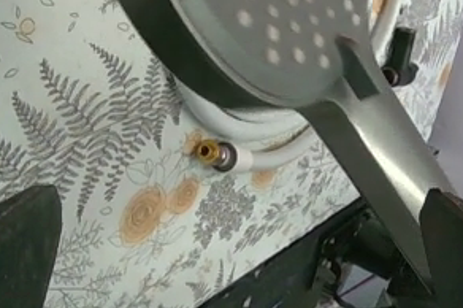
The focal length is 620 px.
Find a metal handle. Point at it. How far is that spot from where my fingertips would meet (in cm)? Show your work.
Where the fingertips would meet: at (240, 201), depth ≈ 14.9 cm
Metal handle: at (362, 121), depth ≈ 17.7 cm
Ahead = object depth - fingertip depth = 17.7 - 14.9 = 2.8 cm
Right of the fingertips ≈ 3.4 cm
Down from the fingertips ≈ -1.9 cm
Total distance = √(ahead² + right² + down²) = √(2.8² + 3.4² + (-1.9)²) = 4.8 cm
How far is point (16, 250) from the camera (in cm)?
12.2
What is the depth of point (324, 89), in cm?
15.8
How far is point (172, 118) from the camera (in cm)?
37.8
